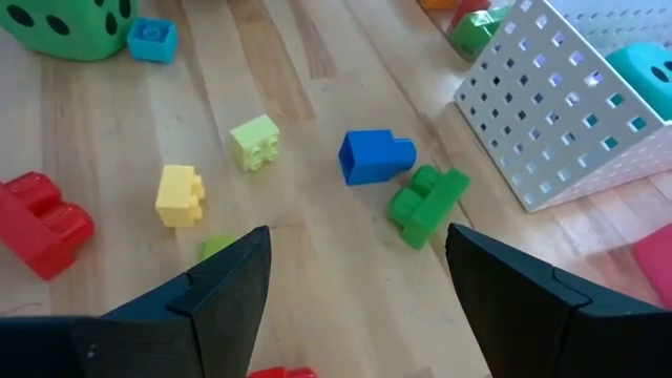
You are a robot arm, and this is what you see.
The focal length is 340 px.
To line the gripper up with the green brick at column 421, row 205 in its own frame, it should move 0.051 metres right and 0.044 metres down.
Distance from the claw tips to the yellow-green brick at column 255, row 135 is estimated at 0.168 metres.
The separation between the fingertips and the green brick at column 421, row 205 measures 0.149 metres.
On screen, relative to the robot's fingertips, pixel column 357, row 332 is lower.
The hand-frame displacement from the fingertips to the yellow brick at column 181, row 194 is 0.109 metres left, 0.026 metres down and 0.106 metres forward.
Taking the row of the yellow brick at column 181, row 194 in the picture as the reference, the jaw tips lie below it.
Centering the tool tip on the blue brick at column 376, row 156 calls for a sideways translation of 0.020 metres right.
